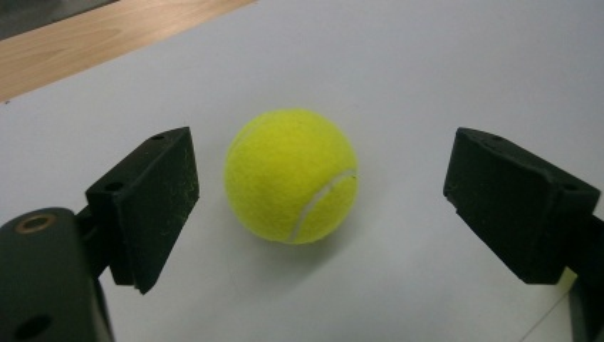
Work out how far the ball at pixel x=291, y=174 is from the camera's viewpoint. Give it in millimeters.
124 millimeters
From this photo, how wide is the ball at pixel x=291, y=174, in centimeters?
6.0 centimeters
